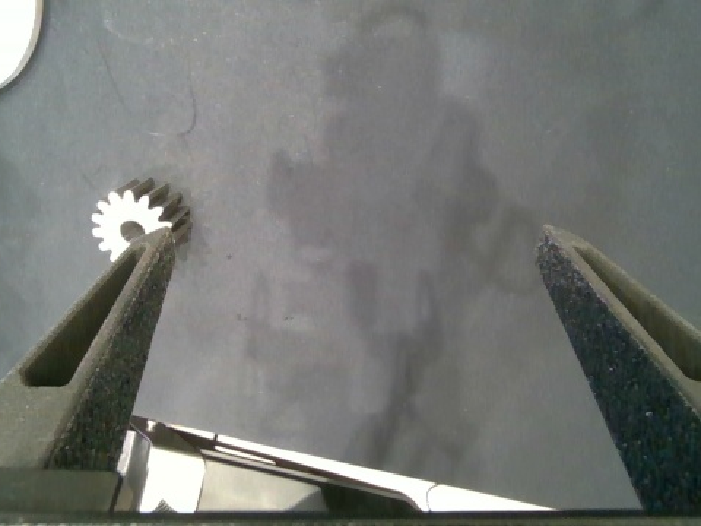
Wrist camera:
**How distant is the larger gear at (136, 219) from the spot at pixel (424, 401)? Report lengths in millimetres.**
Roughly 230 millimetres in a straight line.

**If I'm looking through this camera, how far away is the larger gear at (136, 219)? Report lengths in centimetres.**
About 26.6 centimetres.

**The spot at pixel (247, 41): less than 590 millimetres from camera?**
Yep

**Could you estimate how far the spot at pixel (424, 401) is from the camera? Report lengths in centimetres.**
Its depth is about 34.5 centimetres.

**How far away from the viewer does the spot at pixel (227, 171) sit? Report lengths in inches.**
Somewhere near 11.1 inches.

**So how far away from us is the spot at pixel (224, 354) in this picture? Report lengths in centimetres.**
33.7 centimetres, roughly.

